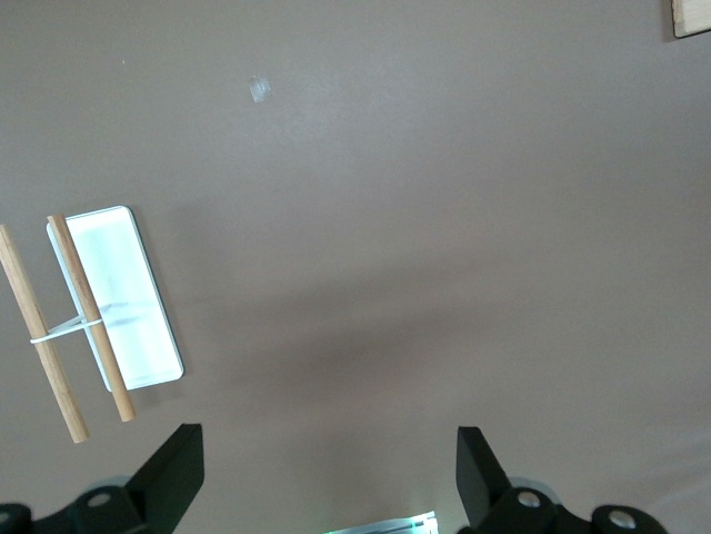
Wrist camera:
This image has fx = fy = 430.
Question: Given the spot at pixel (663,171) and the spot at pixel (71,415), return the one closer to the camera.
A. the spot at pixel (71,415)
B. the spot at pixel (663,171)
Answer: A

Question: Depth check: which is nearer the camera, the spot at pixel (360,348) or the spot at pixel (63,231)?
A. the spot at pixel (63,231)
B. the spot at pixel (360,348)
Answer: A

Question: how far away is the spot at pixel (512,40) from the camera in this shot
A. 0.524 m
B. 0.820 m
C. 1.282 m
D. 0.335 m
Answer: A

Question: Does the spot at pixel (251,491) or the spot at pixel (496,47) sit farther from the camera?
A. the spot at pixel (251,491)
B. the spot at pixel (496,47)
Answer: A

